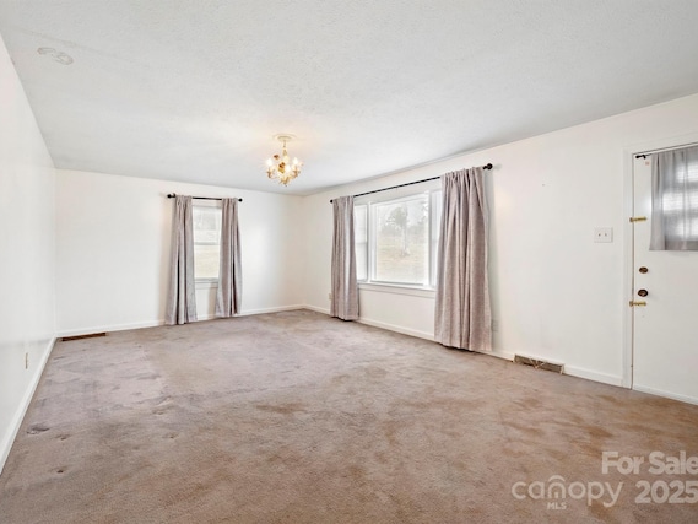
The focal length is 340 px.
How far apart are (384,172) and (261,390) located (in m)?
3.66

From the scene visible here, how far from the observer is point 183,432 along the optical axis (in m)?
2.29

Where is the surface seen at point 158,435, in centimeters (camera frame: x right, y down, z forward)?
(-128, 116, 225)

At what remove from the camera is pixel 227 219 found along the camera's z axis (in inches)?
249

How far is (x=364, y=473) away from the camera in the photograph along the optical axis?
1.89 metres

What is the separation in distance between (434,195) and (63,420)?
4614 millimetres

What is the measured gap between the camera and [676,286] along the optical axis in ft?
9.71

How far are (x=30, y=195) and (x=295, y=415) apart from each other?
2.98m

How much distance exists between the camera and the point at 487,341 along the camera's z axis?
4.09m

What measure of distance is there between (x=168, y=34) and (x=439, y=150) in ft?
10.2

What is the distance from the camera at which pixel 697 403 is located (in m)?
2.84

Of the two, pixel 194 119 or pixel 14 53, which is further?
pixel 194 119

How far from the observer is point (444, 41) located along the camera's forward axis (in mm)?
2073

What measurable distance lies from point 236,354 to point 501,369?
298cm

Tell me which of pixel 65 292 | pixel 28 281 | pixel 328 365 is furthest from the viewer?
pixel 65 292

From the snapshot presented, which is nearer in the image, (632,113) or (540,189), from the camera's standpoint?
(632,113)

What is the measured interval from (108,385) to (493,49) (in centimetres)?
407

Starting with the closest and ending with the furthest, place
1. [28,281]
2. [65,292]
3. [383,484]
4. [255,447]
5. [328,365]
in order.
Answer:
1. [383,484]
2. [255,447]
3. [28,281]
4. [328,365]
5. [65,292]

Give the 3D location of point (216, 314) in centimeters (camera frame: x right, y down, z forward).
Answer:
(-244, 97, 621)

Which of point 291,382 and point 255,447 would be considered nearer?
point 255,447

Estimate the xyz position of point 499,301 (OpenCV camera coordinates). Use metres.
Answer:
(1.75, 0.46, 4.09)

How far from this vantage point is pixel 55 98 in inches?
108

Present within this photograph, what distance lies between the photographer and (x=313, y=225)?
23.5 feet
